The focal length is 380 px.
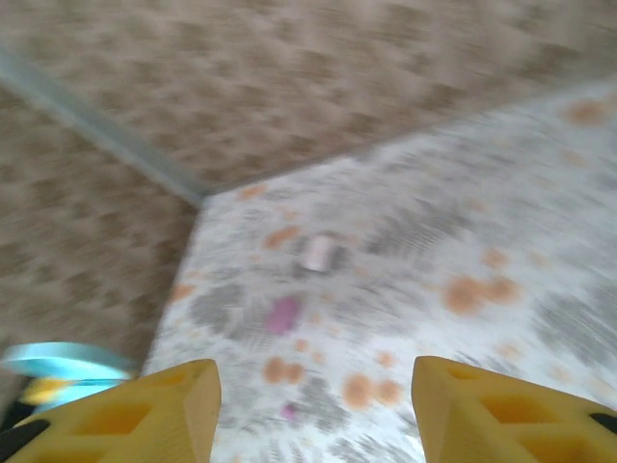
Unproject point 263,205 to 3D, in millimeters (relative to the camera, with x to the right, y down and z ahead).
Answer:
(-98, -52, 775)

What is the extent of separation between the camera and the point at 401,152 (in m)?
0.605

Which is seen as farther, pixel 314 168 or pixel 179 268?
pixel 179 268

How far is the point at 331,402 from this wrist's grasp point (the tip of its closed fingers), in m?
0.426

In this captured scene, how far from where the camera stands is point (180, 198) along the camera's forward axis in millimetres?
963

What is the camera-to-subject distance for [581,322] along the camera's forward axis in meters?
0.356

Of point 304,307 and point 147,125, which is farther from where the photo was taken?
point 147,125

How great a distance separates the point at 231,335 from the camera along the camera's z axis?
0.650 metres

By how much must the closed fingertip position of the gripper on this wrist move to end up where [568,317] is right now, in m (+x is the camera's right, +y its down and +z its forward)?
(0.251, 0.049, 0.271)

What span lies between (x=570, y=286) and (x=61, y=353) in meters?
0.431

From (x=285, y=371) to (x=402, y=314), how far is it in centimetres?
19.3

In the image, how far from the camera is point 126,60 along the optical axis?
65.1 cm

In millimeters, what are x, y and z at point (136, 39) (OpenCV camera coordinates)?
(-285, -313, 606)

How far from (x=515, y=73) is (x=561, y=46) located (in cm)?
5.9

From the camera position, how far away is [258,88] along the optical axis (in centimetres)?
64.5

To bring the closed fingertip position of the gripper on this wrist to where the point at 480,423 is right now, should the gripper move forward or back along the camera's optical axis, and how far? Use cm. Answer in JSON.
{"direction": "back", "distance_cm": 3.3}

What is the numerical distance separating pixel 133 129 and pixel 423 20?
2.128ft

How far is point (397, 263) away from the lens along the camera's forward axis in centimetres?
51.4

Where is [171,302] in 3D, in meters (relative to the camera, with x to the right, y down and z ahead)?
(-0.307, 0.156, 0.822)

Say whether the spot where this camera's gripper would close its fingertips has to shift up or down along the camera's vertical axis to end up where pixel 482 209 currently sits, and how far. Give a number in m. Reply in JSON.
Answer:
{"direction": "up", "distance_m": 0.063}

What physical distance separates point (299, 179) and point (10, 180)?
0.536m

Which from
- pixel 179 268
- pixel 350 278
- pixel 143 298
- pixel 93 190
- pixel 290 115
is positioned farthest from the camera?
pixel 179 268

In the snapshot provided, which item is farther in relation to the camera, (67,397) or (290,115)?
(290,115)

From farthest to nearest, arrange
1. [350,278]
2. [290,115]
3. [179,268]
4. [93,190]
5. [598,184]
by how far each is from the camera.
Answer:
[179,268]
[93,190]
[290,115]
[350,278]
[598,184]

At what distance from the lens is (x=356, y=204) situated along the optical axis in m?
0.616

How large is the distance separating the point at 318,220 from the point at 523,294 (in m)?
0.343

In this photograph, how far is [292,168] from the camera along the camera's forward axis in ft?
2.631
